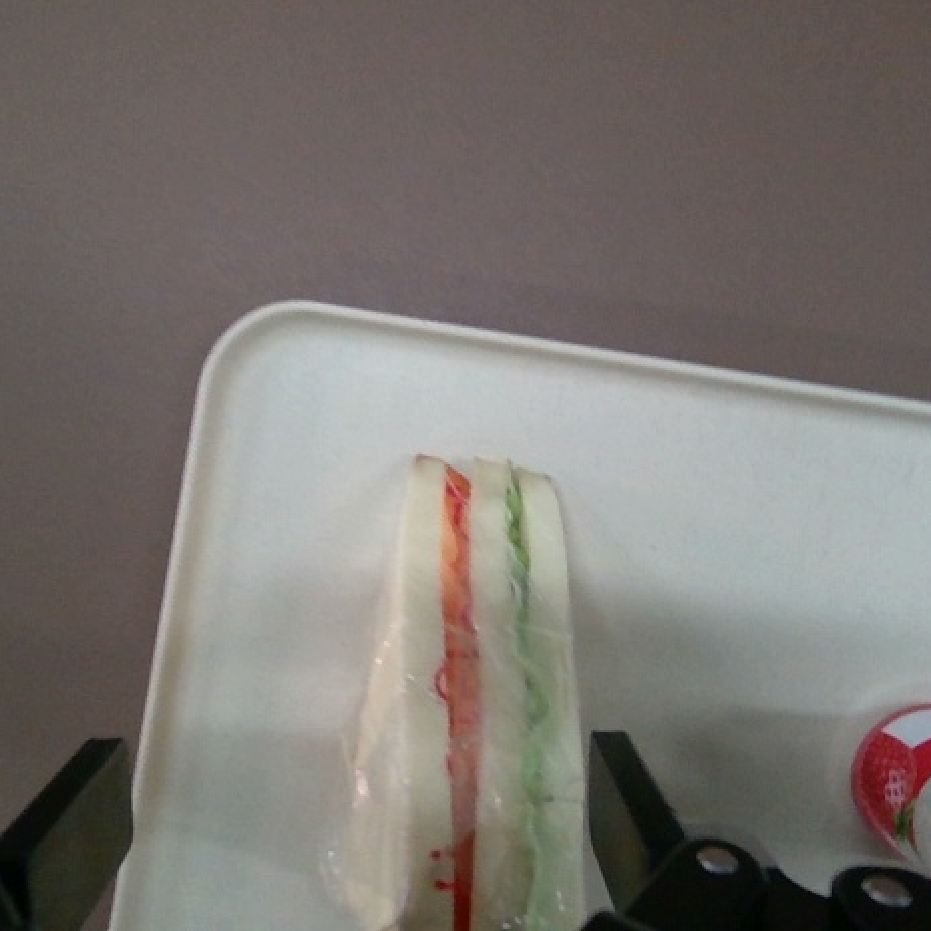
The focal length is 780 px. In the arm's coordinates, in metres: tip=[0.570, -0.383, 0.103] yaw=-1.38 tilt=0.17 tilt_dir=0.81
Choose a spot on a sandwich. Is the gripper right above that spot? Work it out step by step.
Sandwich: at (477, 710)
Where the gripper would land: (380, 654)
Error right in the picture ~ 0.025 m
Error up in the picture ~ -0.011 m
Picture right, in the arm's axes = (cos(yaw), sin(yaw)) = (cos(-1.38), sin(-1.38)) = (0.190, -0.982)
Picture up, in the arm's axes = (-sin(yaw), cos(yaw)) = (0.982, 0.190)
Move = error right * picture right + error up * picture up = 0.025 * (0.190, -0.982) + (-0.011) * (0.982, 0.190) = (-0.006, -0.027) m
Target = tip + move = (0.570, -0.383) + (-0.006, -0.027) = (0.564, -0.410) m
Length of the move = sqrt((-0.006)**2 + (-0.027)**2) = 0.028 m
Lined up (within 0.02 m)? 0.028 >= 0.02, so no
